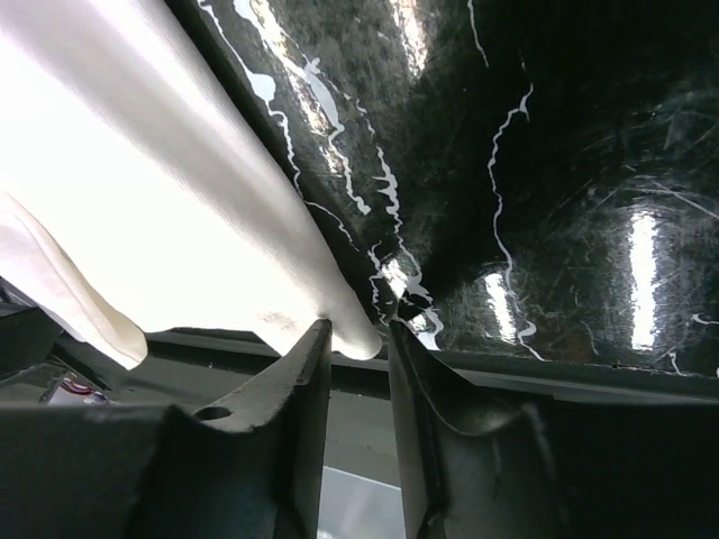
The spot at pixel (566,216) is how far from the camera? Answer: roughly 9.6 centimeters
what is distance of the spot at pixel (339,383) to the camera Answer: roughly 21.7 centimeters
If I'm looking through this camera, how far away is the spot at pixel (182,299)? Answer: roughly 18.0 centimeters
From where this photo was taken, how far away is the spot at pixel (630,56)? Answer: roughly 7.0 centimeters
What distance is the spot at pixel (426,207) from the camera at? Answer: roughly 11.0 centimeters
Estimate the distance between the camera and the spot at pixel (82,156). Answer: roughly 12.6 centimeters
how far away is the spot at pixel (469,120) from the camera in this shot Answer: roughly 8.9 centimeters
